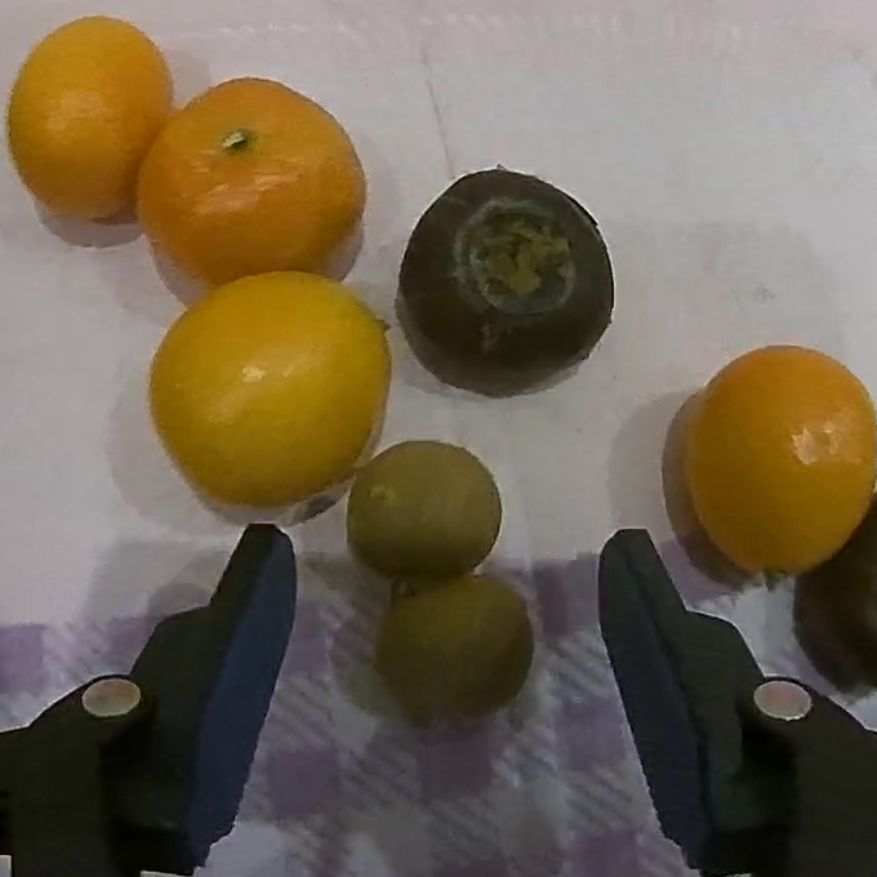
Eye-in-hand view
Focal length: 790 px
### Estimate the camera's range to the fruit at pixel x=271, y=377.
110mm.

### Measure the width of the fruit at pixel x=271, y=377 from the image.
35mm.

